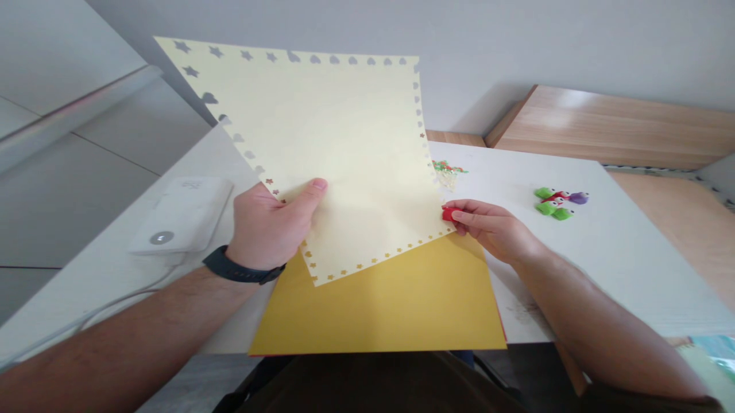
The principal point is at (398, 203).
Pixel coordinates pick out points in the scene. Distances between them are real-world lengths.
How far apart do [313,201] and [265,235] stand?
2.39 inches

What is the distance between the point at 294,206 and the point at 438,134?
991 mm

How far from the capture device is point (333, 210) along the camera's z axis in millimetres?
217

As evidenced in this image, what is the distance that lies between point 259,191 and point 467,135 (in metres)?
1.055

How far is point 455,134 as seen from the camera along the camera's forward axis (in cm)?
97.5

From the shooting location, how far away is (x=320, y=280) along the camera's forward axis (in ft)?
0.655

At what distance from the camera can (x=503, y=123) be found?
0.820m

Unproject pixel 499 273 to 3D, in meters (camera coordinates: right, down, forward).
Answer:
(0.160, 0.146, 0.283)

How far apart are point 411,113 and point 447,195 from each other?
0.670 feet

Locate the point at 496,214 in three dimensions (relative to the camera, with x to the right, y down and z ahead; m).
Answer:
(0.131, 0.018, 0.238)

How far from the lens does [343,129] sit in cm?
21.0

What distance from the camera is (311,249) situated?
8.07 inches

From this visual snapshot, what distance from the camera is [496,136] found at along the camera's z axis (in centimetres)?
87.4

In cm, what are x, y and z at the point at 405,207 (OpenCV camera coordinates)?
(1.0, 0.7, 24.9)

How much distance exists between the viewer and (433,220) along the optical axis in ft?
0.881

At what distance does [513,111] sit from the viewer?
769 millimetres

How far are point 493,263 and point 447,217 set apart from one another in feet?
0.425

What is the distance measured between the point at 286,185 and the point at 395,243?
0.521 feet
